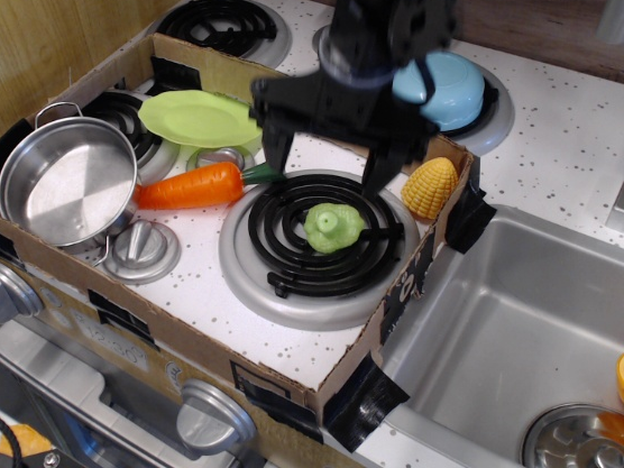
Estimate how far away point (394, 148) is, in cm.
36.9
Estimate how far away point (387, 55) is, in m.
0.30
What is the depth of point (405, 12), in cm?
26.8
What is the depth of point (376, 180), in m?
0.39
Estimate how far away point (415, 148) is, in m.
0.37
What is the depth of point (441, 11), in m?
0.28
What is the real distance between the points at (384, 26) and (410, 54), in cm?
2.2
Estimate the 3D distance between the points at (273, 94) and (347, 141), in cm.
5.1
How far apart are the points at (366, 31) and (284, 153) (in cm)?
11.5
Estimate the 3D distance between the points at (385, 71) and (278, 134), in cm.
7.9
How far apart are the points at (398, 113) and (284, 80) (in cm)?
6.4
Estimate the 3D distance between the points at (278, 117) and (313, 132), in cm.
2.3
